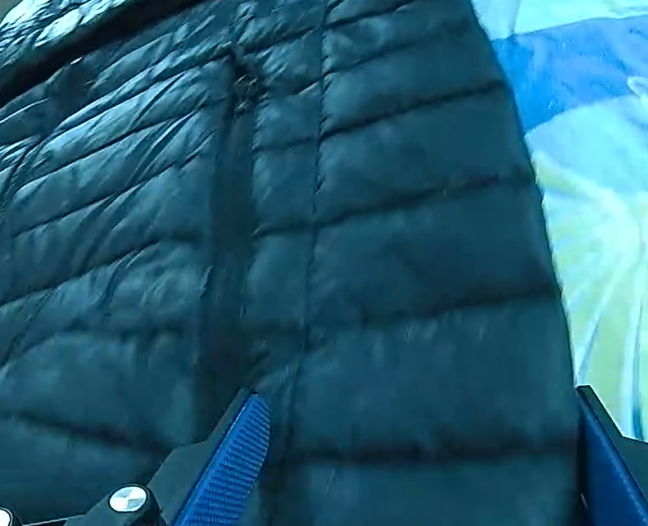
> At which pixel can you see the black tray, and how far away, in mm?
No black tray in view
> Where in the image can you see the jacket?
(220, 201)
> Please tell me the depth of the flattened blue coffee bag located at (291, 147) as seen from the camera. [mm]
Not in view
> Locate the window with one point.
No window in view
